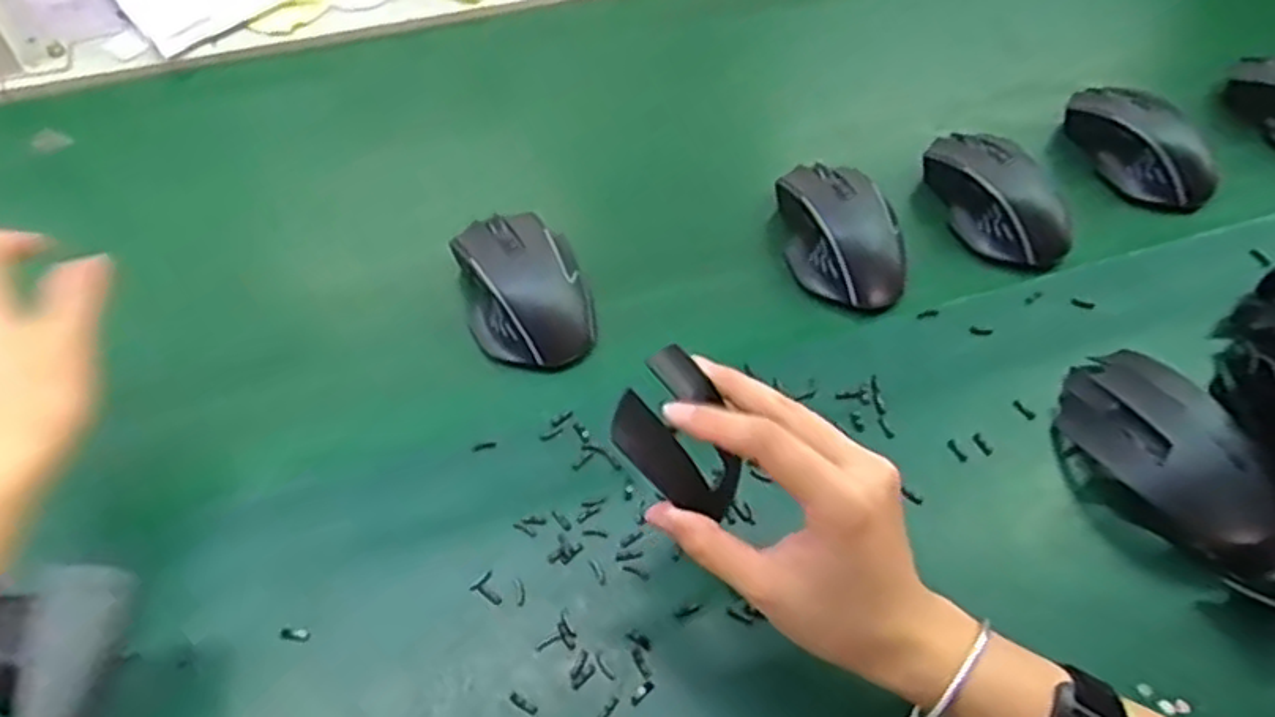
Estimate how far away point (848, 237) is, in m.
0.559
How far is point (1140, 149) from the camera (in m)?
0.615
